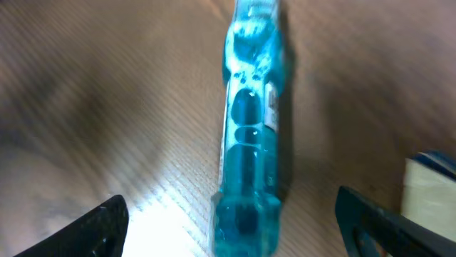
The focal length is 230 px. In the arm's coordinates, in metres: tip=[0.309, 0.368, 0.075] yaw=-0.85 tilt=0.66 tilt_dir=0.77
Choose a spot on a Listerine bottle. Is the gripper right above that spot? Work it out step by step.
Listerine bottle: at (246, 203)
Spot straight below the gripper: (226, 211)
Gap right in the picture ≈ 0.008 m
Gap up in the picture ≈ 0.003 m
Picture right, in the arm's axes = (cos(yaw), sin(yaw)) = (cos(-0.85), sin(-0.85)) = (0.660, -0.751)
Picture up, in the arm's axes = (-sin(yaw), cos(yaw)) = (0.751, 0.660)
Move = gap right * picture right + gap up * picture up = 0.008 * (0.660, -0.751) + 0.003 * (0.751, 0.660) = (0.008, -0.004) m
Goal = tip + move = (0.309, 0.368) + (0.008, -0.004) = (0.317, 0.364) m
Length of the move = sqrt(0.008^2 + (-0.004)^2) = 0.009 m
Lined up (within 0.02 m)? 0.009 < 0.02, so yes
